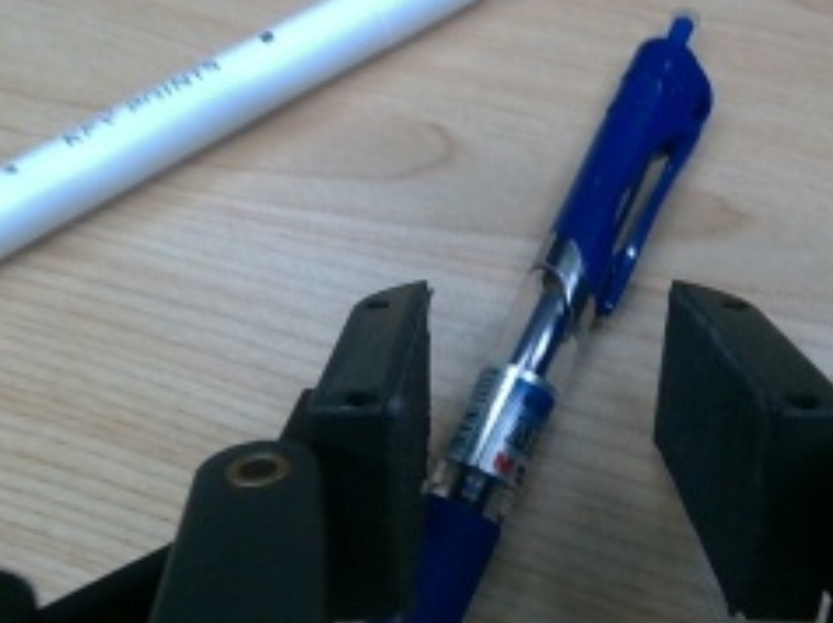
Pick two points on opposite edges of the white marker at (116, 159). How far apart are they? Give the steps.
True size ≈ 1.2 cm
Edge pixels: (94, 117), (130, 186)
Apparent size = √((130 - 94)² + (186 - 117)²) = 78 px
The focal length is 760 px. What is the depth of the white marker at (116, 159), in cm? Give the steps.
Distance from the camera = focal length · true size / apparent size = 760 · 1.2 / 78 = 11.7 cm
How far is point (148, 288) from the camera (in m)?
0.126
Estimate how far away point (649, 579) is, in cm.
10.4
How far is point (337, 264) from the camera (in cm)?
12.6
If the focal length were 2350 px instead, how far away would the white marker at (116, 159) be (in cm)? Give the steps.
Distance from the camera = focal length · true size / apparent size = 2350 · 1.2 / 78 = 36.2 cm
